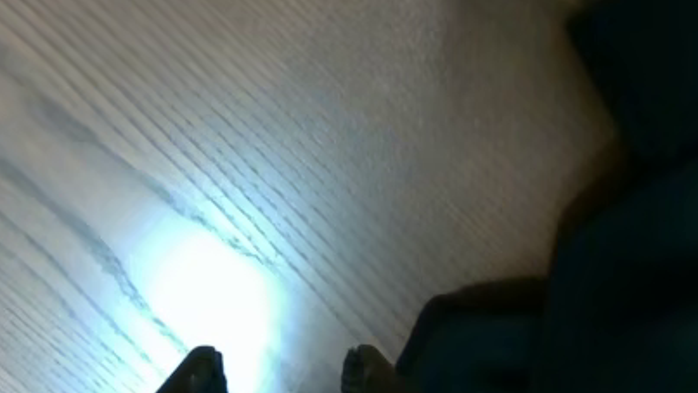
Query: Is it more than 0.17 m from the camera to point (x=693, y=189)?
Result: Yes.
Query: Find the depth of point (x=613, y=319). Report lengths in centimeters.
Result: Roughly 25.9 cm.
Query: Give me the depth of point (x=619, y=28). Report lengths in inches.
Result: Close to 9.9 in.
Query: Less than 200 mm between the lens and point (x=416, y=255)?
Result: No.
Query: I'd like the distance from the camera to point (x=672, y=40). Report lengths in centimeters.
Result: The camera is 25.1 cm from point (x=672, y=40).
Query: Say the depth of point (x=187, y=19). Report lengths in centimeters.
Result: Estimated at 25.6 cm.
